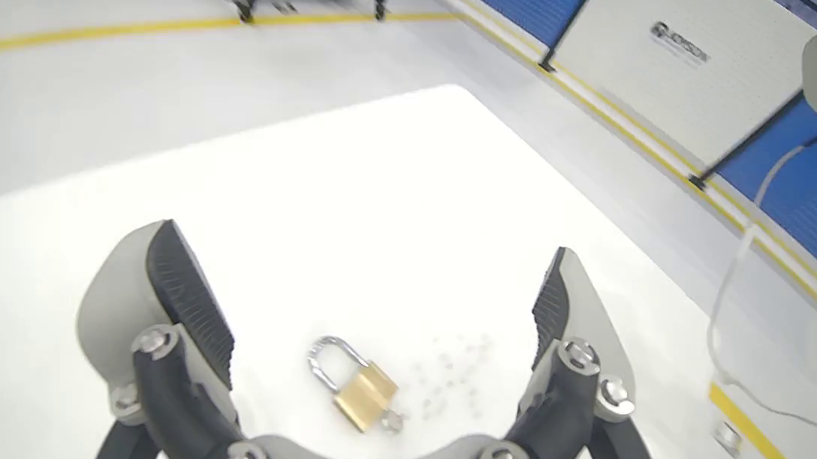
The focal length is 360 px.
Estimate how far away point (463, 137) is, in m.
0.565
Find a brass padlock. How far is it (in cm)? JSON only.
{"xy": [368, 393], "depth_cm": 28.5}
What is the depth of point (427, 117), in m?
0.564
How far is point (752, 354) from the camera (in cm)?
152.6
